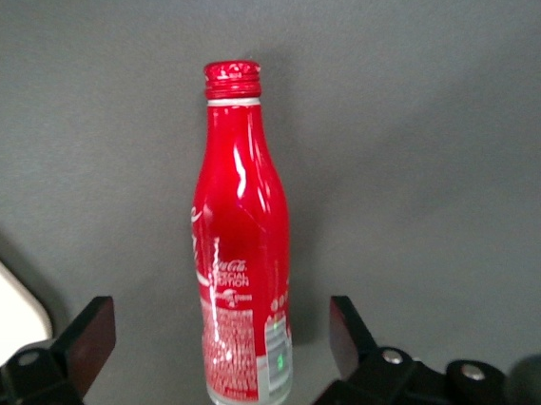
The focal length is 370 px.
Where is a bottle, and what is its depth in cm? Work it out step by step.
Pixel: (242, 262)
Edge pixels: (192, 234), (289, 232)
Apparent size = sqrt((289 - 192)^2 + (234 - 232)^2) = 97 px
Real size: about 4.7 cm
Distance = focal length * real size / apparent size = 370 * 4.7 / 97 = 17.9 cm
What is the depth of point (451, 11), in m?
0.197
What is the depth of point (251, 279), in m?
0.169
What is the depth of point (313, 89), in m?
0.207
